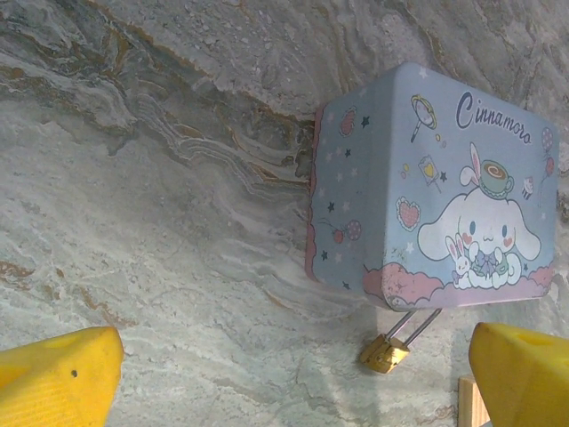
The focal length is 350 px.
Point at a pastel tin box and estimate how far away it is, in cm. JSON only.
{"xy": [436, 187], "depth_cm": 18.9}
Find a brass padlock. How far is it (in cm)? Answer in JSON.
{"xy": [384, 354], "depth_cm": 24.8}
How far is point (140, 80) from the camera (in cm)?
18.3
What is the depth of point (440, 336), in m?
0.307
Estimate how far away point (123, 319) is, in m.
0.179
